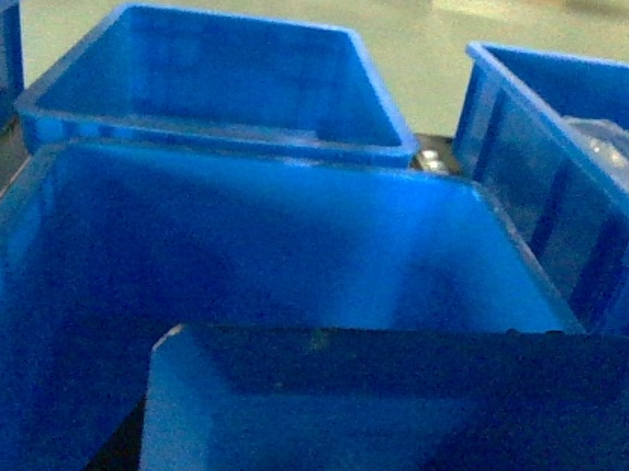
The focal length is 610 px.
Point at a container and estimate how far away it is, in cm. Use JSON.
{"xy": [159, 74], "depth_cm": 85.9}
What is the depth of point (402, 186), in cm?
46.4
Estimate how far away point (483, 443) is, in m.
0.066
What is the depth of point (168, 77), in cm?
86.2
